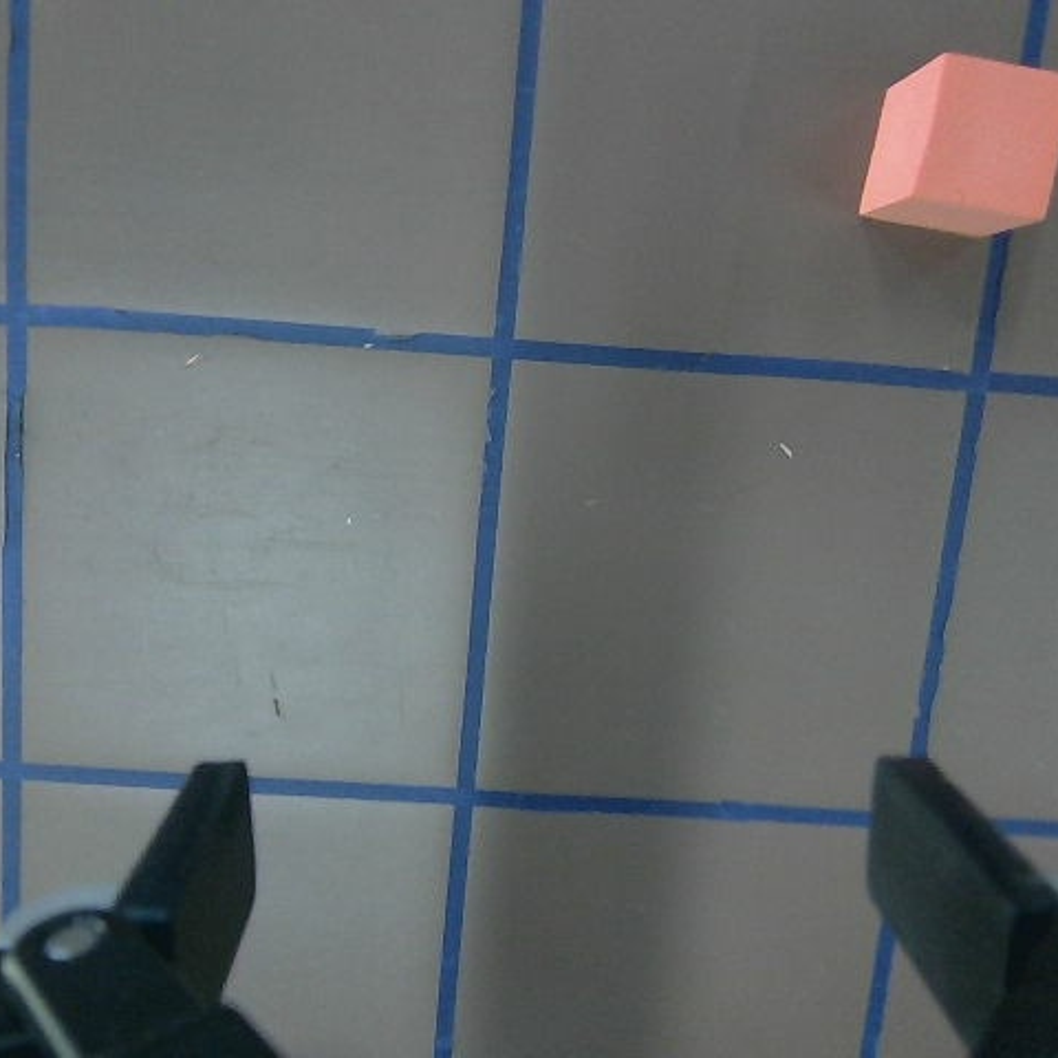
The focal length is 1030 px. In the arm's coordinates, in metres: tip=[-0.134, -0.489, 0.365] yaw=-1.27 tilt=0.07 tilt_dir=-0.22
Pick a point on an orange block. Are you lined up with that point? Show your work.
Orange block: pixel (968, 142)
Spot straight below the gripper: (501, 494)
Gap right in the picture: about 0.200 m
Gap up in the picture: about 0.157 m
Picture right, in the arm's axes = (cos(yaw), sin(yaw)) = (cos(-1.27), sin(-1.27)) = (0.296, -0.955)
Picture up, in the arm's axes = (-sin(yaw), cos(yaw)) = (0.955, 0.296)
Move = gap right * picture right + gap up * picture up = 0.200 * (0.296, -0.955) + 0.157 * (0.955, 0.296) = (0.209, -0.145) m
New position = tip + move = (-0.134, -0.489) + (0.209, -0.145) = (0.075, -0.634) m
Distance to move = sqrt(0.209^2 + (-0.145)^2) = 0.254 m
Lined up (within 0.02 m)? 0.254 >= 0.02, so no
